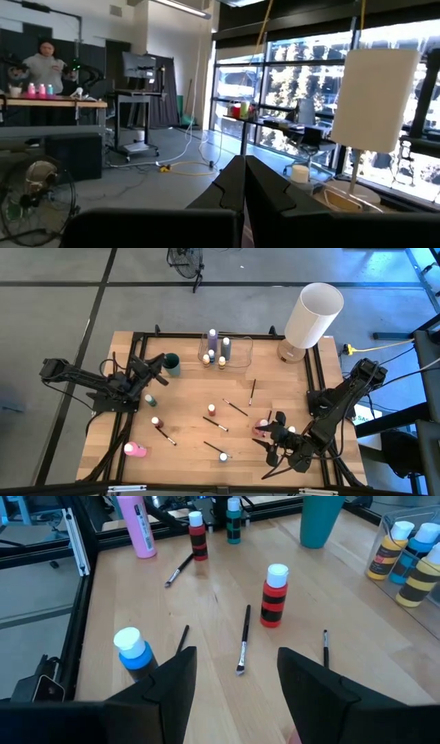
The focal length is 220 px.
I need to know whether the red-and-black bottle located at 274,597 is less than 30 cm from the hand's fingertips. yep
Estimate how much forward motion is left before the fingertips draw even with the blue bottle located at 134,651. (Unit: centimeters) About 10.7 cm.
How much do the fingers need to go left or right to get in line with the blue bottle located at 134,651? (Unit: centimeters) That's 9.8 cm left.
